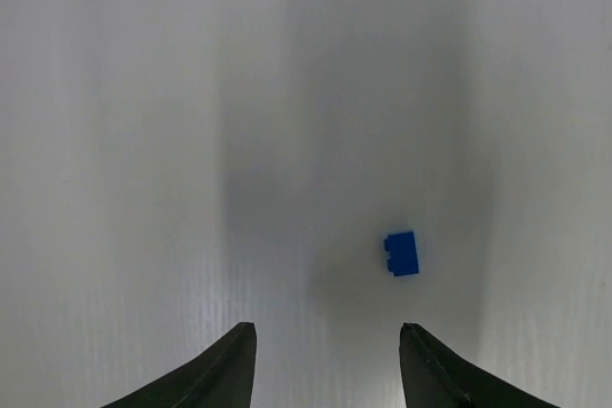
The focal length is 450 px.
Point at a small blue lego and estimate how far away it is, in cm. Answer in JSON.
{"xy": [402, 253], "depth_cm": 16.9}
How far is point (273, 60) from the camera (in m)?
0.167
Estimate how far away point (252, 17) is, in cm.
16.6
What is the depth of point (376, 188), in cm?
17.0
